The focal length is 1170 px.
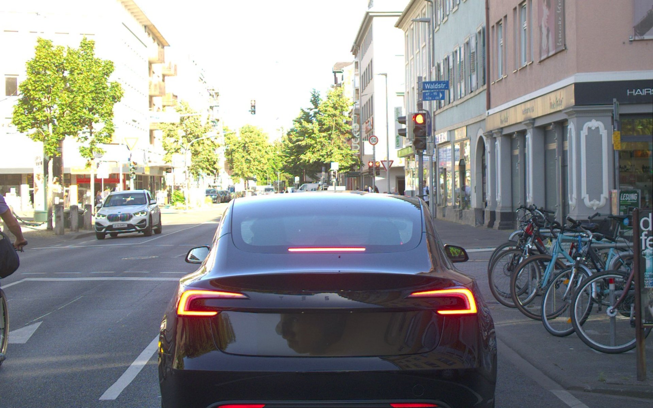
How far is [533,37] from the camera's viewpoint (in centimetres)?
3417

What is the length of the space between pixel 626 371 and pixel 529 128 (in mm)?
25561

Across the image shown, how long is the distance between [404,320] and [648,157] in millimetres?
26665

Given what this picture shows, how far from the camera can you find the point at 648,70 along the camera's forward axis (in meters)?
26.8

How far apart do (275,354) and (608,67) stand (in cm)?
2274

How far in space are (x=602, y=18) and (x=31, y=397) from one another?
21.3 meters

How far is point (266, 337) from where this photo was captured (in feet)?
19.0

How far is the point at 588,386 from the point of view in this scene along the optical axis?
864 centimetres

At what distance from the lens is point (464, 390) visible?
18.7ft

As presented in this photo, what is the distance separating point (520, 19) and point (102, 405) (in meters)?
29.3

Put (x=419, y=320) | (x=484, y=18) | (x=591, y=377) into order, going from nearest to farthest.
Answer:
(x=419, y=320), (x=591, y=377), (x=484, y=18)

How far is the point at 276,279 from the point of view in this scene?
580 cm

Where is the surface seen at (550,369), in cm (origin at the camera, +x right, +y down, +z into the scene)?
(184, 138, 951)

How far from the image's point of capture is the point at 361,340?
575 cm

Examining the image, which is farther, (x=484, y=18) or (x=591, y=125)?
(x=484, y=18)

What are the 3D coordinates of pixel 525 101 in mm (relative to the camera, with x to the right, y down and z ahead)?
(5933, -2873, 34269)

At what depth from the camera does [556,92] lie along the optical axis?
30.2 meters

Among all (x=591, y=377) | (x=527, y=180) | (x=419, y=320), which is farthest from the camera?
(x=527, y=180)

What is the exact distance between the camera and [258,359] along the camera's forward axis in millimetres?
5795

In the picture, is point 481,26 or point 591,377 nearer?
point 591,377

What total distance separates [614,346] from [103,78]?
149 ft

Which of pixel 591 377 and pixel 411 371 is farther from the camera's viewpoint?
pixel 591 377

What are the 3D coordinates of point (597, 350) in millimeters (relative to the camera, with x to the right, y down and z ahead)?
(2429, 1329, 10382)
